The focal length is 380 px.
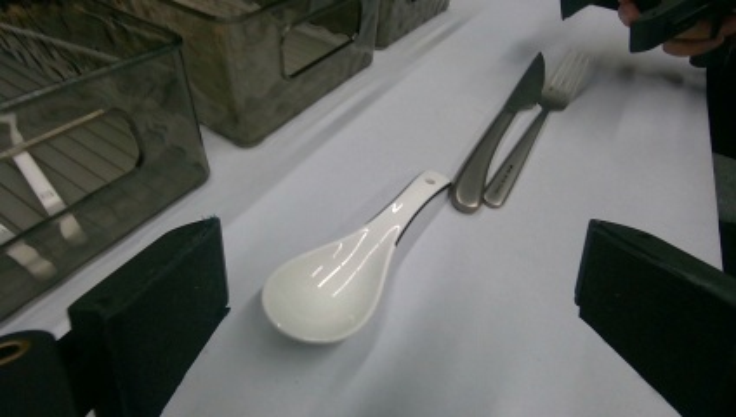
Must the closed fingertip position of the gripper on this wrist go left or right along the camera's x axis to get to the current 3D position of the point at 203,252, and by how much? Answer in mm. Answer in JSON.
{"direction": "left", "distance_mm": 43}

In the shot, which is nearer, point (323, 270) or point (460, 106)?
point (323, 270)

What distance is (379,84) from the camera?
11.63 inches

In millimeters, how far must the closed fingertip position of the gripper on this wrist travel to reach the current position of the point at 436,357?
72

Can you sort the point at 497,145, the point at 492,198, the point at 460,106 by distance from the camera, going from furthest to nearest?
the point at 460,106 → the point at 497,145 → the point at 492,198

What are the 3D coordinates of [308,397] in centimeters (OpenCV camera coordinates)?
(-2.3, 7.1, 14.2)

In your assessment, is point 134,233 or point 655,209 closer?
point 134,233

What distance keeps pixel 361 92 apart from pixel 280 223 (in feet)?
0.447

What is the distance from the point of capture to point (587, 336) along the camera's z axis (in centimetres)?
17.0

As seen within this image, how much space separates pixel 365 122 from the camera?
0.260 meters

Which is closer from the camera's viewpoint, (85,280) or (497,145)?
(85,280)

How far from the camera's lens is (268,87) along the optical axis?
0.218m

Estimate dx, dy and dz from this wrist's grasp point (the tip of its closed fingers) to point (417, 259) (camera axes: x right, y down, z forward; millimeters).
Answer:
(15, 18, 75)

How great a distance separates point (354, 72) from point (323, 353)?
21.8 centimetres

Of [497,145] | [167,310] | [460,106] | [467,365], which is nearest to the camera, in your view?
[167,310]

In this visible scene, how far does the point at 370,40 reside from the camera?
0.961ft

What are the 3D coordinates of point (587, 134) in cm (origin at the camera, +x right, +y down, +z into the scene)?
(16.3, -5.5, 27.9)

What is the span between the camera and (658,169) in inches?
10.23

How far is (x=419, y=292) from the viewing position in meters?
0.176

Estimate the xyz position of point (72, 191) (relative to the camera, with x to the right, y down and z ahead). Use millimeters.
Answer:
(-151, -9, 190)

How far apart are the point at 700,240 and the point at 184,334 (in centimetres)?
27.2

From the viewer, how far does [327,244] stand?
189mm

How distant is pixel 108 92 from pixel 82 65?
0.363 feet

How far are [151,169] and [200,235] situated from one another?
0.120 metres

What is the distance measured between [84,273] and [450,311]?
0.164 metres

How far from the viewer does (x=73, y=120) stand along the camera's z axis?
13.4cm

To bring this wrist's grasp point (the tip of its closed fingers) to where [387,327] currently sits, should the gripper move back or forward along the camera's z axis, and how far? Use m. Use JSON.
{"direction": "forward", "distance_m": 0.050}
